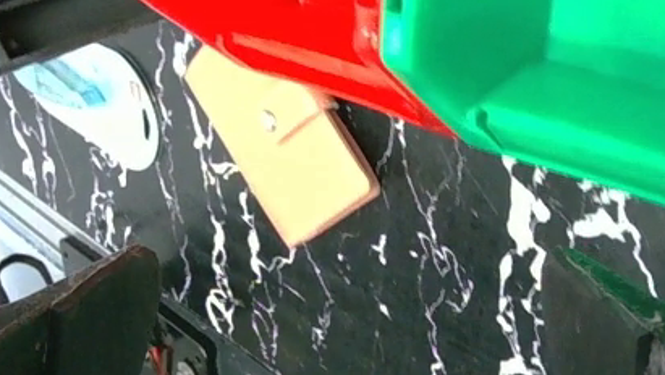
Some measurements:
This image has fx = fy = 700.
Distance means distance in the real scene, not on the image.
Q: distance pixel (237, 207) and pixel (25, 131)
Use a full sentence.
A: The estimated distance from pixel (25, 131) to pixel (237, 207) is 10.7 in.
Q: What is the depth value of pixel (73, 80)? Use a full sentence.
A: The camera depth at pixel (73, 80) is 18.8 in.
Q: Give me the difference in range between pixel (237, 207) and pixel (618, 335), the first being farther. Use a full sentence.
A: Along the viewing axis, pixel (237, 207) lies beyond pixel (618, 335) by 12.3 in.
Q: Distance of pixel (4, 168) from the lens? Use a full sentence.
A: In camera coordinates, pixel (4, 168) has a depth of 25.9 in.
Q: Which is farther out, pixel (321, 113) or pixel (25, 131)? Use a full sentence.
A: Depth comparison of pixel (321, 113) and pixel (25, 131): the farther is pixel (25, 131).
